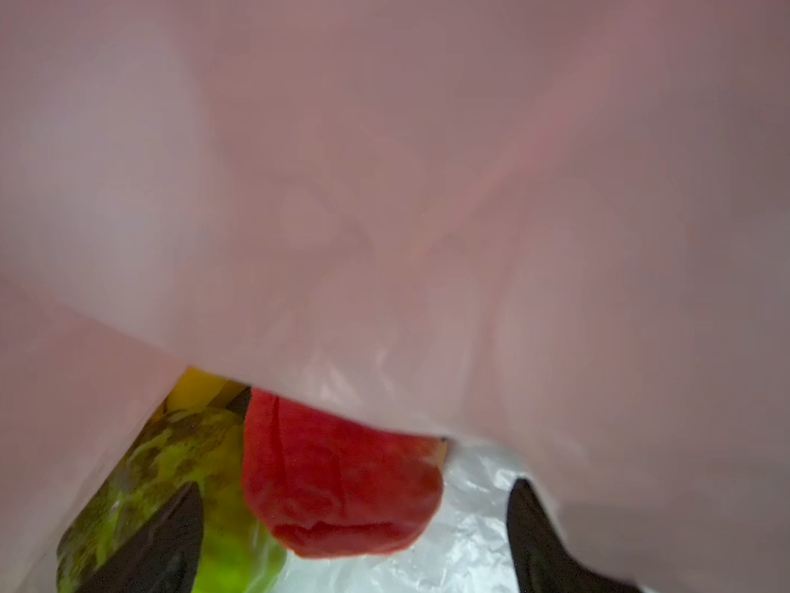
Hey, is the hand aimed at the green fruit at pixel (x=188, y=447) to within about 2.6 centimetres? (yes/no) No
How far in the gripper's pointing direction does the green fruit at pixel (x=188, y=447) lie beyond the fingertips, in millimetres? Approx. 30 millimetres
